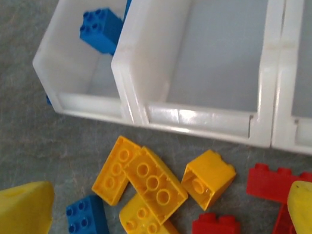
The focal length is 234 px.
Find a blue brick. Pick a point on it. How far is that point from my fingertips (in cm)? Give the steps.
Where the fingertips would meet: pixel (171, 192), depth ≈ 9.3 cm
Blue brick: pixel (88, 220), depth ≈ 22.4 cm
Ahead = object depth − fingertip depth = 22.4 − 9.3 = 13.1 cm
Right of the fingertips ≈ -8.0 cm
Down from the fingertips ≈ 7.7 cm
Straight-line distance = √(ahead² + right² + down²) = √(13.1² + (-8.0)² + 7.7²) = 17.2 cm
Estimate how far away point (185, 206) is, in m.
0.213
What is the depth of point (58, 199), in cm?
27.4
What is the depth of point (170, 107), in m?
0.207
